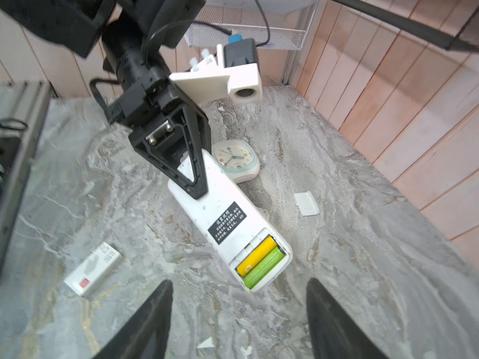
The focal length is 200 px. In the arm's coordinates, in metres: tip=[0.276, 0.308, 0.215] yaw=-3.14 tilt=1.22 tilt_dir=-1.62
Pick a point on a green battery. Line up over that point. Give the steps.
Green battery: at (275, 255)
Spot straight below the gripper: (211, 343)
Gap right in the picture ~ 0.043 m
Gap up in the picture ~ 0.043 m
Picture right, in the arm's axes = (cos(yaw), sin(yaw)) = (cos(-3.14), sin(-3.14)) = (-1.000, -0.002)
Picture up, in the arm's axes = (-sin(yaw), cos(yaw)) = (0.002, -1.000)
Move = gap right * picture right + gap up * picture up = 0.043 * (-1.000, -0.002) + 0.043 * (0.002, -1.000) = (-0.043, -0.043) m
Target = tip + move = (0.276, 0.308) + (-0.043, -0.043) = (0.233, 0.265) m
Distance to move = sqrt((-0.043)**2 + (-0.043)**2) = 0.061 m
Already lined up (within 0.02 m)? 0.061 >= 0.02, so no
